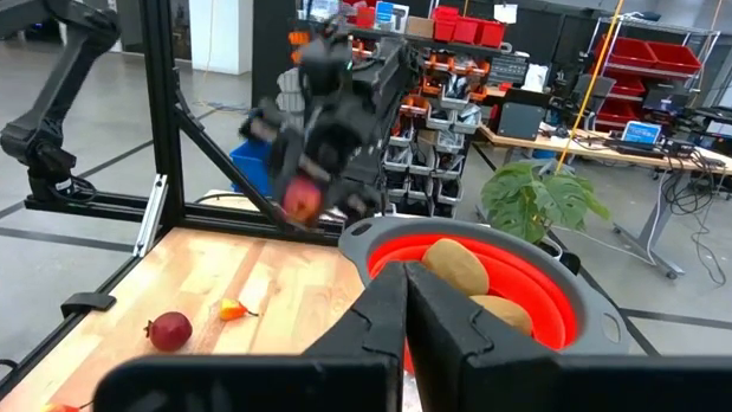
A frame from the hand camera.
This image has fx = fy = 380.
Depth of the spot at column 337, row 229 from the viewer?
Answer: It's about 78.6 centimetres away.
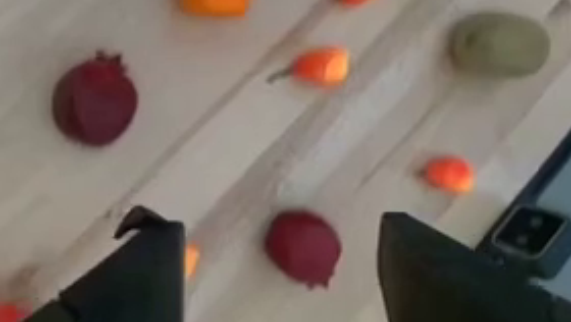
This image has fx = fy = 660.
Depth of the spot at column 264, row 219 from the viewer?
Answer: It's about 43.9 centimetres away.
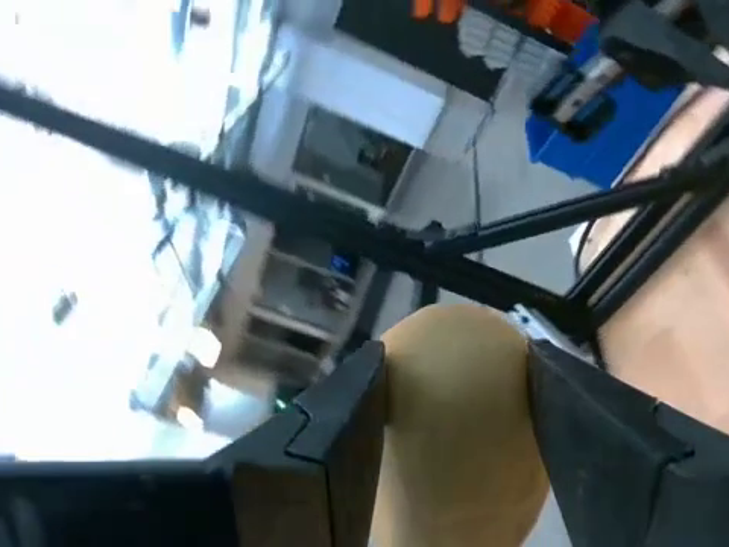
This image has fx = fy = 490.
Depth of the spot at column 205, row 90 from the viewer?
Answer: It's about 445.4 centimetres away.
